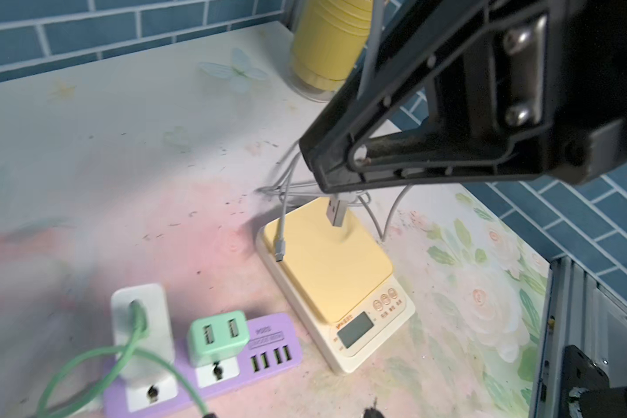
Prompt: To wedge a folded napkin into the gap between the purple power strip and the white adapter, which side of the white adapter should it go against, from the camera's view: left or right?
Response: Right.

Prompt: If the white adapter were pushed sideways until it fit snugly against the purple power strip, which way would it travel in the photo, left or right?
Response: Right.

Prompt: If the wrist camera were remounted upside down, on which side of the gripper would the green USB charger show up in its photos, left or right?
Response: Right.

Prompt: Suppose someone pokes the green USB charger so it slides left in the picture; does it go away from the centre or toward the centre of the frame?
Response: Away from the centre.

